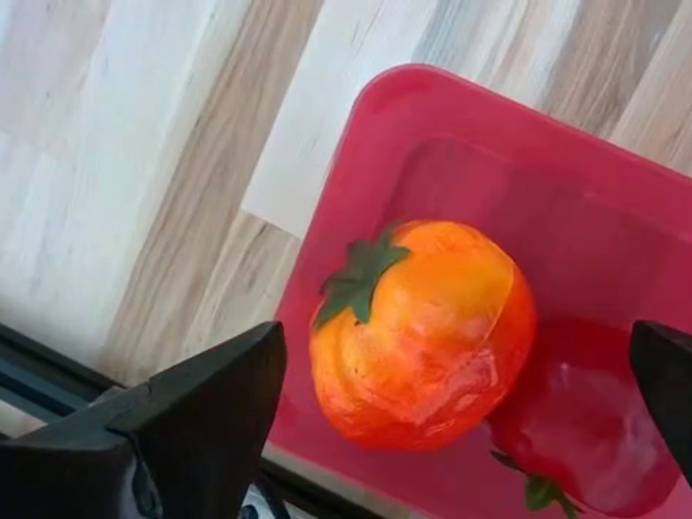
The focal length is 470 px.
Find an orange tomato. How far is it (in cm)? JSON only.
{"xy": [415, 369], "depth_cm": 12.7}
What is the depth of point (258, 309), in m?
0.217
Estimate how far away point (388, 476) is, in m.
0.221
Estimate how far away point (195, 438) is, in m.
0.071
